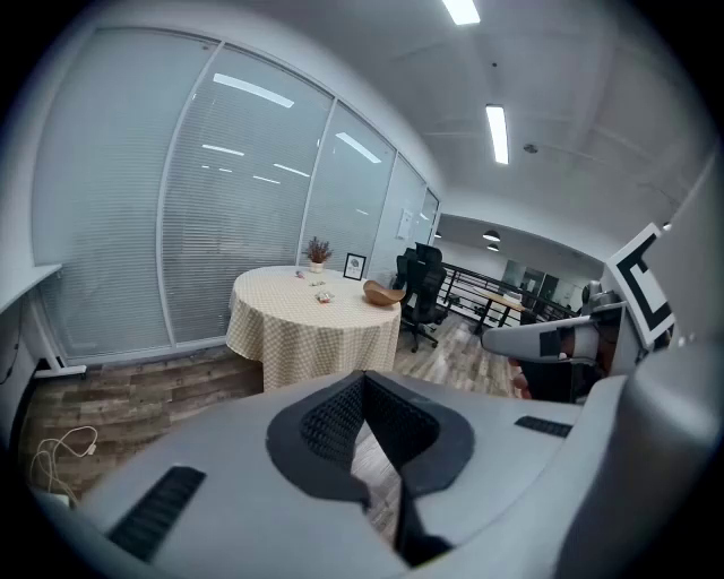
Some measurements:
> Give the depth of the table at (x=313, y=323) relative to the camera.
60.3 cm.
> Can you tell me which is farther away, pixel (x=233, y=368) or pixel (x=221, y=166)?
Pixel (x=233, y=368).
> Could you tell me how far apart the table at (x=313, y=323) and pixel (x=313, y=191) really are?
129.8 cm.
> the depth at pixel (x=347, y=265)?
134.9 cm.
